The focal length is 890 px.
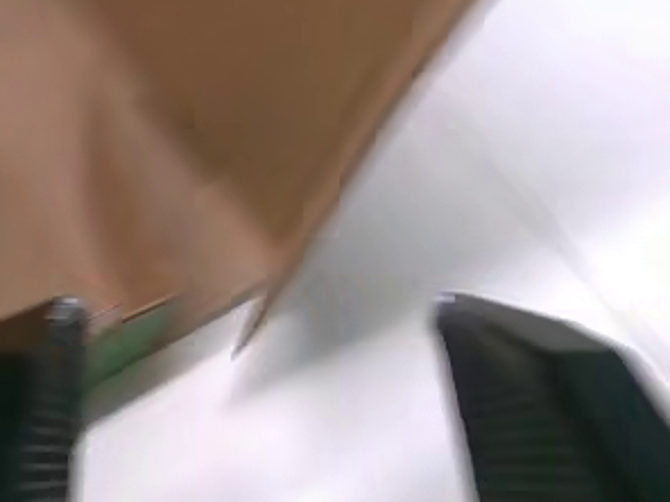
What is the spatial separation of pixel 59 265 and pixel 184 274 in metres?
0.033

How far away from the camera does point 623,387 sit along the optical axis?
0.080 metres

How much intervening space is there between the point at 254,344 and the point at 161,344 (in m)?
0.024

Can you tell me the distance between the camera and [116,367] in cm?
21.1

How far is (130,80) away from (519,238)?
12.7 centimetres

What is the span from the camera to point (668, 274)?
29.0 cm

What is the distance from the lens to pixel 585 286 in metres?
0.277

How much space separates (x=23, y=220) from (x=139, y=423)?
0.208ft

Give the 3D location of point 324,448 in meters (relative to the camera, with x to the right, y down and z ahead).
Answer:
(-0.003, 0.048, 0.219)

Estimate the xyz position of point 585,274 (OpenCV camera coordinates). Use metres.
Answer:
(0.074, 0.007, 0.279)

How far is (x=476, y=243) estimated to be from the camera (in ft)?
0.890

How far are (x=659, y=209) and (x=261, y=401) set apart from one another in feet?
0.512

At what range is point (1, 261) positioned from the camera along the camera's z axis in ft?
0.715

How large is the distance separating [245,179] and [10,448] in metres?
0.183

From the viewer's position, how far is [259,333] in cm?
23.1

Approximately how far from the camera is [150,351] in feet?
0.715

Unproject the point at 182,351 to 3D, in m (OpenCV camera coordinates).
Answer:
(-0.039, 0.026, 0.222)

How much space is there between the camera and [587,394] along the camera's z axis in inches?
3.06
